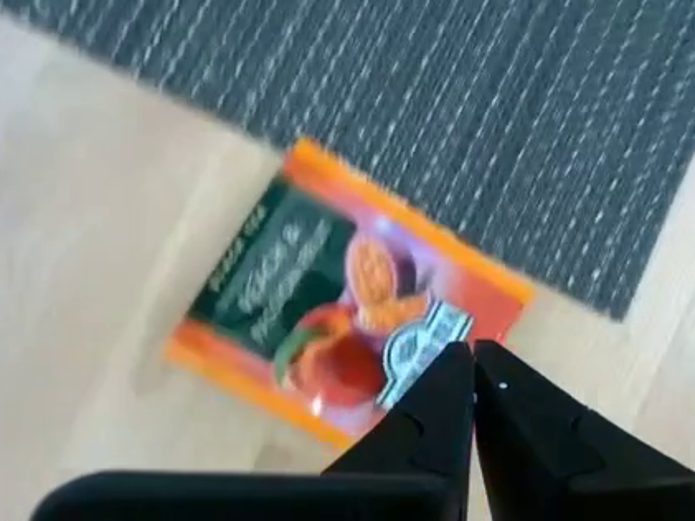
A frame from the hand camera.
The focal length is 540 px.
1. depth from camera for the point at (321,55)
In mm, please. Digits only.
158
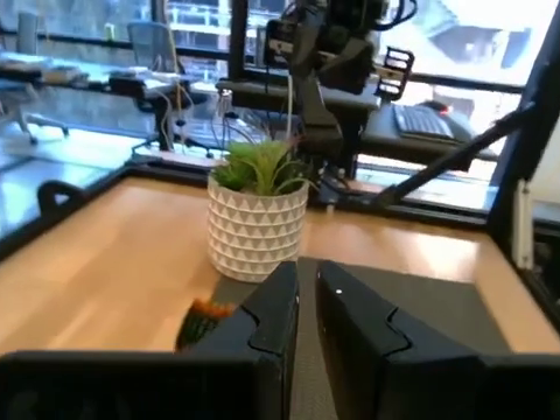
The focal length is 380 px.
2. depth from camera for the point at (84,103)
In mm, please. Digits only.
3369
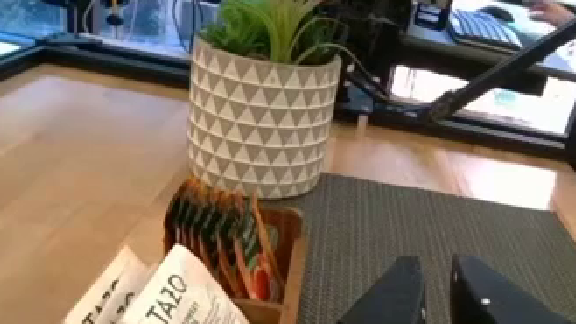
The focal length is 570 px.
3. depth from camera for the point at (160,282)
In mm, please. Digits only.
265
